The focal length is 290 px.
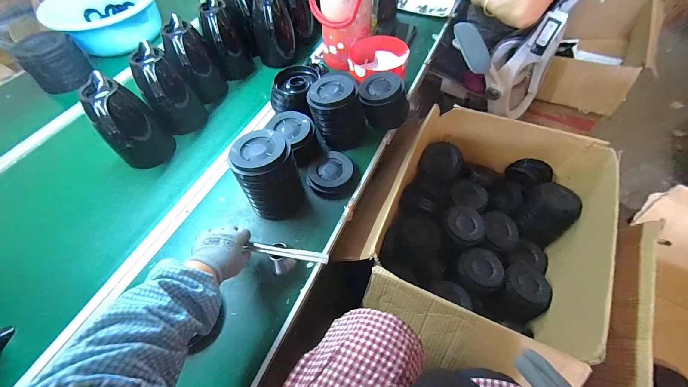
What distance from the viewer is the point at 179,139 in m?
0.806

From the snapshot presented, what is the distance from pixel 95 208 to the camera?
27.20 inches

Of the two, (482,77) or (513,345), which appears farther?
(482,77)

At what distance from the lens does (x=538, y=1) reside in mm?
872

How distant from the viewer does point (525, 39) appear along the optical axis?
1021mm

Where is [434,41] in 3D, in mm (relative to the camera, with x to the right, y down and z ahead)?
(326, -544, 1041)

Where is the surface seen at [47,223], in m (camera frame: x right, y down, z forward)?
(-0.678, 0.069, 0.665)

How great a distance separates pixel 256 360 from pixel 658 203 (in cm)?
103.0

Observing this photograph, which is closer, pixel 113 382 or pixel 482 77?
pixel 113 382

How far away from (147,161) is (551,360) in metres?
0.983

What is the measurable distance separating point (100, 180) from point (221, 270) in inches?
20.76

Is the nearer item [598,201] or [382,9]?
[598,201]

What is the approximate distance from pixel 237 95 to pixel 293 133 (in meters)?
0.358

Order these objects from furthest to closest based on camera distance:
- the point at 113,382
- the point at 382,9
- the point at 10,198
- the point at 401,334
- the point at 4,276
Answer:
the point at 382,9 → the point at 10,198 → the point at 4,276 → the point at 401,334 → the point at 113,382

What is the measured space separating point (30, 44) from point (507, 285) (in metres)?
1.541

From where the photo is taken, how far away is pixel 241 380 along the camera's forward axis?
49.4 cm

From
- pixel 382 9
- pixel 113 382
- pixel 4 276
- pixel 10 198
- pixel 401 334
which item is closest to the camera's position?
pixel 113 382

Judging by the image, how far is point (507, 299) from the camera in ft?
2.600

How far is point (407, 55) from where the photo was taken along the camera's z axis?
81.3cm

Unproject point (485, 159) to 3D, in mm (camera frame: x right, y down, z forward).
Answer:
(488, -118, 1004)

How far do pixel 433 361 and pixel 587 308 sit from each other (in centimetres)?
34.4

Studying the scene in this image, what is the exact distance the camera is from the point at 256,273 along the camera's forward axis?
592 millimetres

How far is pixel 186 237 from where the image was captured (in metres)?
0.626
